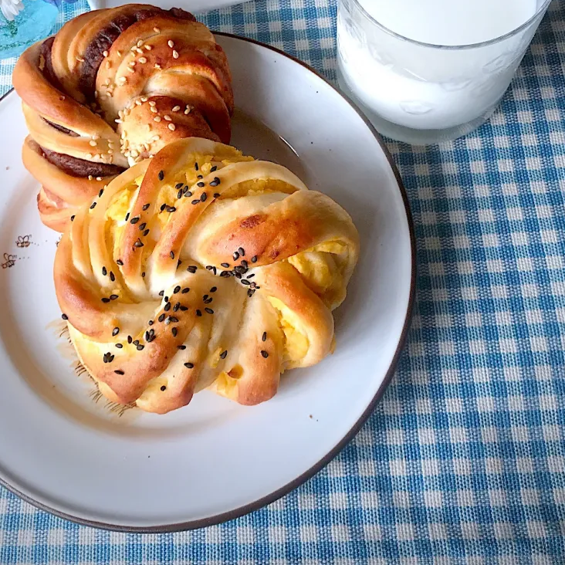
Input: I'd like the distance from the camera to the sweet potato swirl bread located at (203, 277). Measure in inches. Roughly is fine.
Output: 16
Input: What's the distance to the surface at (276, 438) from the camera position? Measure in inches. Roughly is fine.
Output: 16
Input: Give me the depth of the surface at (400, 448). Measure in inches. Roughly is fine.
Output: 17
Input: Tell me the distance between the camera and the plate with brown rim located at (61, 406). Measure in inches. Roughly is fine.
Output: 17
